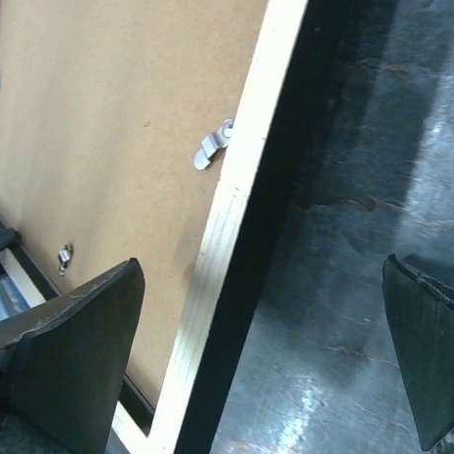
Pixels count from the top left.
### What lateral offset separates the small metal clip at pixel (x=65, y=254) from the gripper's fingertips?
left: 0.115 m

### Report the distance the small metal clip at pixel (x=65, y=254) lies ahead of the fingertips along the gripper's heading.
0.058 m

